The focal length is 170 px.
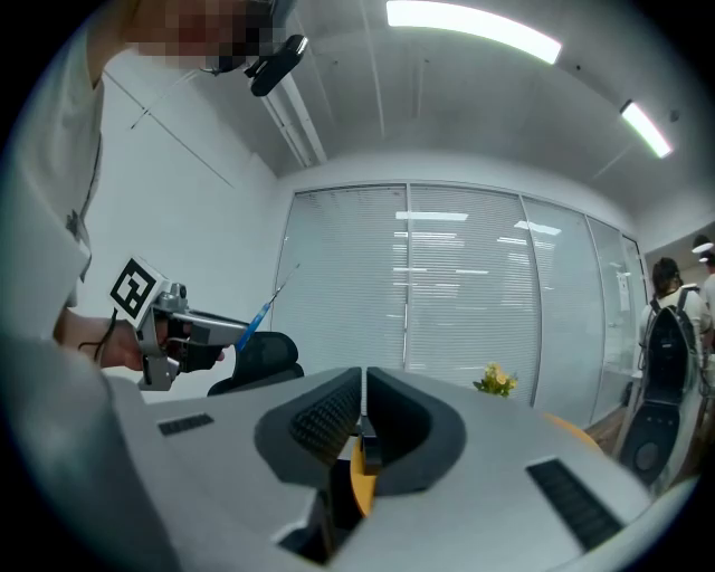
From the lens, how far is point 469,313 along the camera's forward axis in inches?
41.34

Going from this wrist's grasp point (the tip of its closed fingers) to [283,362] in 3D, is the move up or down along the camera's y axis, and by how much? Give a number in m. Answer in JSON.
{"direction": "down", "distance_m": 0.288}

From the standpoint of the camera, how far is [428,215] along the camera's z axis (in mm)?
1229

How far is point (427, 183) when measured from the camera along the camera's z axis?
125.5 cm

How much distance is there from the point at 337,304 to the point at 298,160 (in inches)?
60.08

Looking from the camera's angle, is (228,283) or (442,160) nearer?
(228,283)

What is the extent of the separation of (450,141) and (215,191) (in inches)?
87.28

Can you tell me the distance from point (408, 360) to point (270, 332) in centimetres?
86.6

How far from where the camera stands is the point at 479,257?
110.1 cm

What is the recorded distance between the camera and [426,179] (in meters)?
1.274

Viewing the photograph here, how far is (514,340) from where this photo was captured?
94.7 centimetres

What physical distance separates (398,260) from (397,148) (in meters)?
1.221

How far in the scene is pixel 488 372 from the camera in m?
0.543

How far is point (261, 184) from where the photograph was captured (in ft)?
4.557

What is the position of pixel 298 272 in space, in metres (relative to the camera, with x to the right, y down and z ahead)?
(-0.508, -0.116, 1.318)

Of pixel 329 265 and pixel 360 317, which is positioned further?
pixel 329 265

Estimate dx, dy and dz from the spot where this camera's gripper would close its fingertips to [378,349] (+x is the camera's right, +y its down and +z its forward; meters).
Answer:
(0.121, 0.379, 1.011)

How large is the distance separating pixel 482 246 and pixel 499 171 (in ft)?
3.008

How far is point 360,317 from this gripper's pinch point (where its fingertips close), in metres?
1.083

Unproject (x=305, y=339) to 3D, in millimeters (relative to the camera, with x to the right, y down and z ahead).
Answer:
(-422, 399, 1209)

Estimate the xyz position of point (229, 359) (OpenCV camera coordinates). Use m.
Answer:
(-1.020, 0.564, 1.051)

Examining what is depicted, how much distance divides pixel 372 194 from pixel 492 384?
4.925 feet

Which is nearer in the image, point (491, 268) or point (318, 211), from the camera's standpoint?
point (491, 268)

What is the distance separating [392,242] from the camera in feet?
4.063

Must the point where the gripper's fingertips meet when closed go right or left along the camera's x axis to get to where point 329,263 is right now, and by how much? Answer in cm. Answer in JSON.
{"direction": "left", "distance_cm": 24.6}
